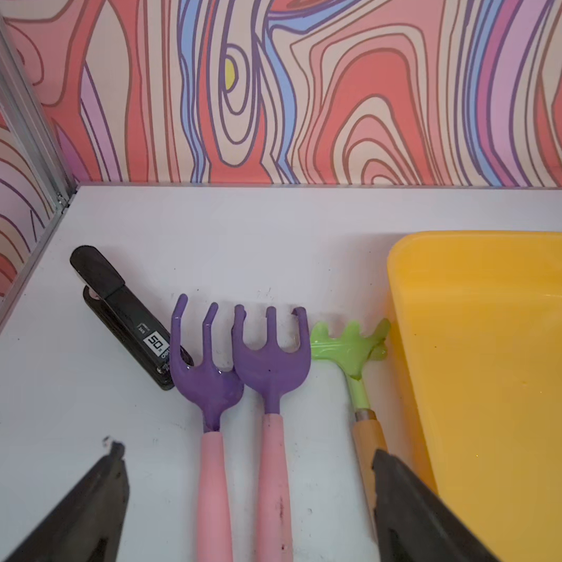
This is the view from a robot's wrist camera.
Report the depth value at the box at (558, 381).
[A] 30.8 cm
[B] 46.0 cm
=> [A] 30.8 cm
Figure out whether the purple rake at (212, 387) lies left or right of the hand.
[A] left
[B] right
=> [A] left
How far to the side of the end effector does the box at (558, 381) lie?
[A] 27.4 cm right
[B] 27.4 cm left
=> [A] 27.4 cm right
In this picture, how far from the camera is the purple rake at (212, 387)?
[A] 29.3 cm
[B] 62.4 cm
[C] 132.9 cm
[D] 13.7 cm
=> [A] 29.3 cm
